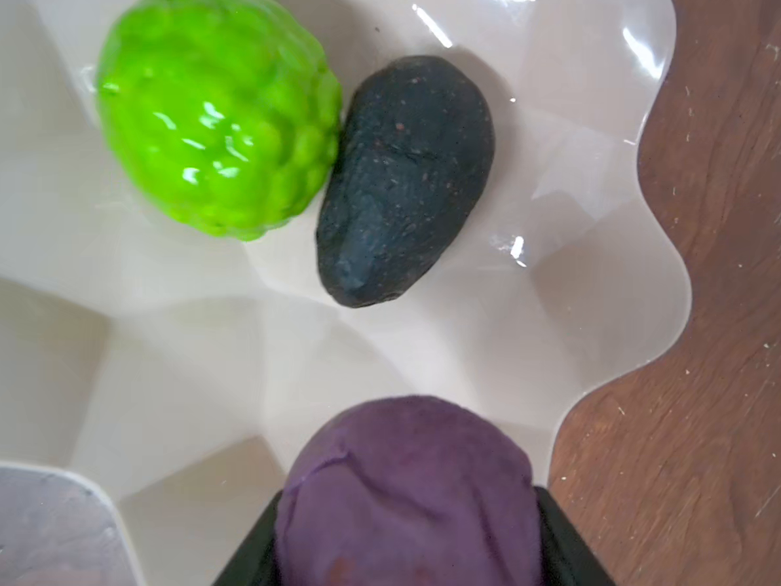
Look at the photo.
Query: A scanner reads this picture one horizontal line at a time, beginning with the top line. Which of the lime-green ball or the purple fruit at x=407, y=526 does it reach first?
A: the purple fruit B: the lime-green ball
Result: B: the lime-green ball
Query: If the photo were rotated a quarter turn clockwise, would the lime-green ball end up nearer the bottom or top?
A: bottom B: top
Result: B: top
Query: If objects are stored in an array ordered by image column, with index 0 at the left, which gets the last index: the lime-green ball or the black avocado?
A: the lime-green ball B: the black avocado
Result: B: the black avocado
Query: Cutting away the image from the top down, is the black avocado gone before the purple fruit at x=407, y=526?
A: yes B: no
Result: A: yes
Query: In a depth image where larger numbers mean farther from the camera, which would have the smaller value, the purple fruit at x=407, y=526 or the lime-green ball?
A: the lime-green ball B: the purple fruit
Result: B: the purple fruit
